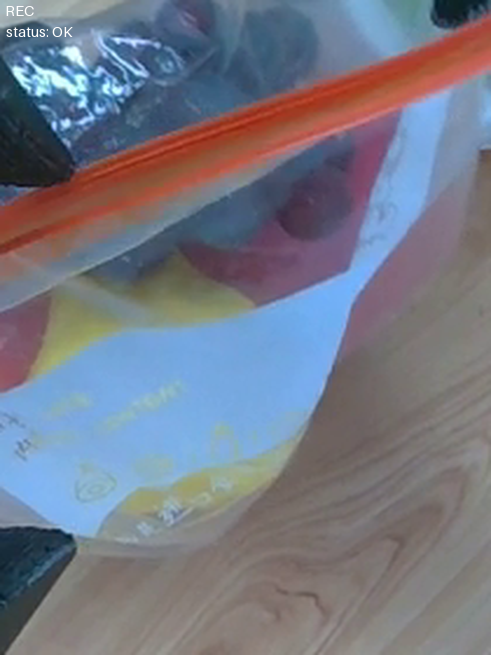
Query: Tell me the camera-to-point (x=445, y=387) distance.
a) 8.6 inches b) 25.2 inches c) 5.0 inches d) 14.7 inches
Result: d
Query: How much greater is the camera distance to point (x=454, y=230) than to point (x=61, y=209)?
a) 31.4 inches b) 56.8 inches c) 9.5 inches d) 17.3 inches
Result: c
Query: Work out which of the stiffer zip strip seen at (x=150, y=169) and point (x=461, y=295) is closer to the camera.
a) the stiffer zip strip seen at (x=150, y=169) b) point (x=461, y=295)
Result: a
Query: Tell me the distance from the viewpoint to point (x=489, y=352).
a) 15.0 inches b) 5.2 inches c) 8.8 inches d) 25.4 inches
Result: a
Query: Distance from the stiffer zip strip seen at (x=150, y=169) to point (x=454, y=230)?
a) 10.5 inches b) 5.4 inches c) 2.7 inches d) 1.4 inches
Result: a
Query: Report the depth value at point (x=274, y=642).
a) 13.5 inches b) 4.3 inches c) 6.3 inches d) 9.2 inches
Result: a
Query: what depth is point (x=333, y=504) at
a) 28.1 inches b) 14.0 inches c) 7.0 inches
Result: b
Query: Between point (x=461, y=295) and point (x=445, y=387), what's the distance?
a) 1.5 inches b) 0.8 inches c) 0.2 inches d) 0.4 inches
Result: a
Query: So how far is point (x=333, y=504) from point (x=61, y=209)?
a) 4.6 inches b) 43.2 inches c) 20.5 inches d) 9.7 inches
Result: d
